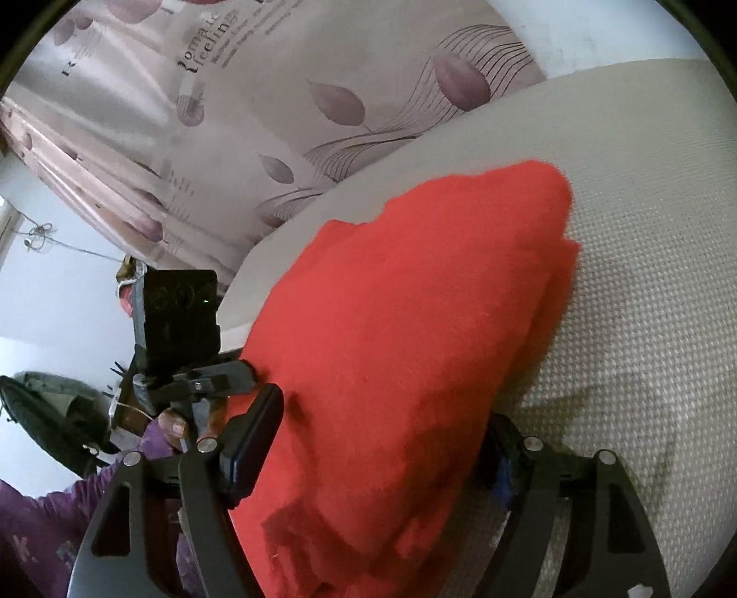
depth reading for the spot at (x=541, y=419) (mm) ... 89
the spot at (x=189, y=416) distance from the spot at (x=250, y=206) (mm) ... 528
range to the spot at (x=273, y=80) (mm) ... 263
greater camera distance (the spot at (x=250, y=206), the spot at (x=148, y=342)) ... spot at (x=250, y=206)
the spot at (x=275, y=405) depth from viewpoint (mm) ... 104
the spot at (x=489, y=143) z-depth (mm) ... 196
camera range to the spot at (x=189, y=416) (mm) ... 185
